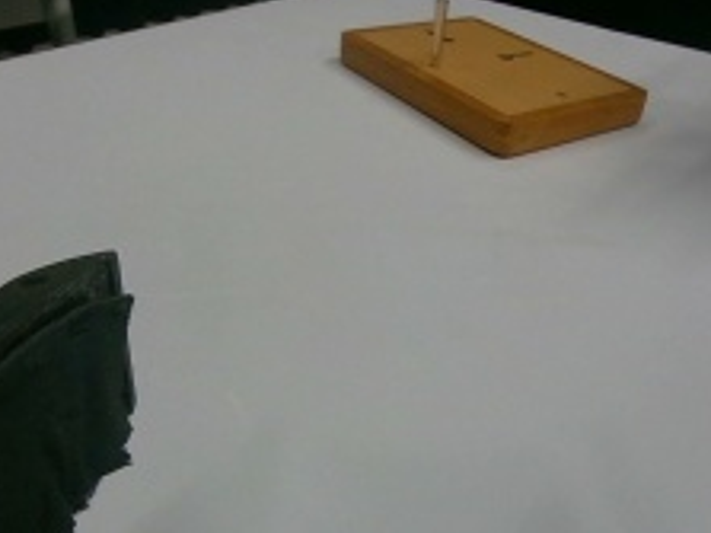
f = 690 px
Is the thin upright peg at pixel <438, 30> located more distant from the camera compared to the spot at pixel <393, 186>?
Yes
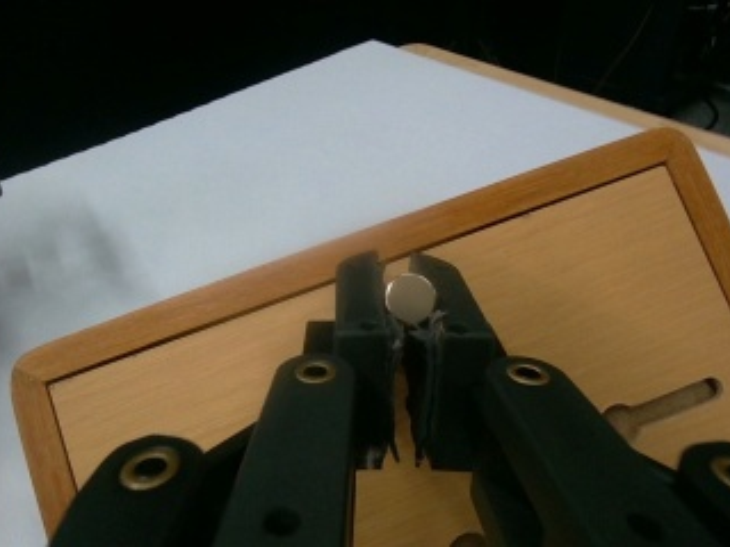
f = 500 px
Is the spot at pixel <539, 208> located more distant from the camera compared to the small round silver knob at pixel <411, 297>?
Yes
